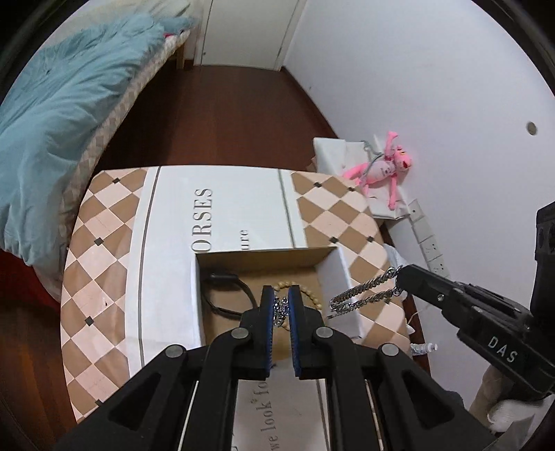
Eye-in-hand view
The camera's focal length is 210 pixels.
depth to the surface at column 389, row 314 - 0.31 metres
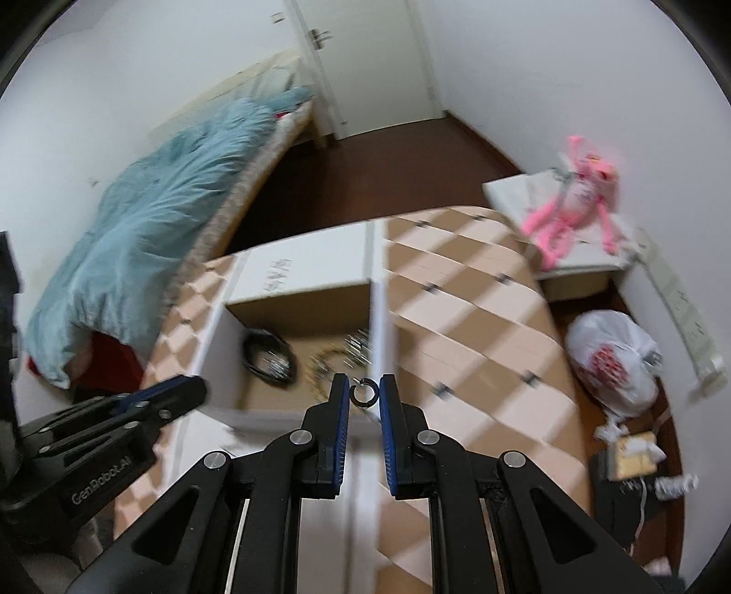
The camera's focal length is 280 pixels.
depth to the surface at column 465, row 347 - 0.25 metres
